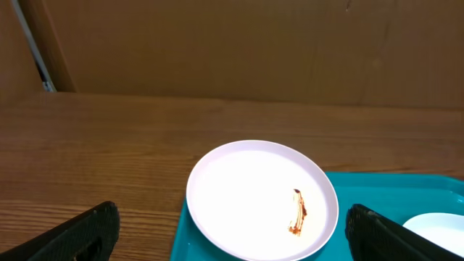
Input: Would the horizontal pixel coordinate of the centre be larger than that of the tray at pixel x=403, y=196?
Output: no
Input: If the camera swivels sideways, in which direction, left or right, does the tray at pixel x=403, y=196 get centred before it is lost?
Output: right
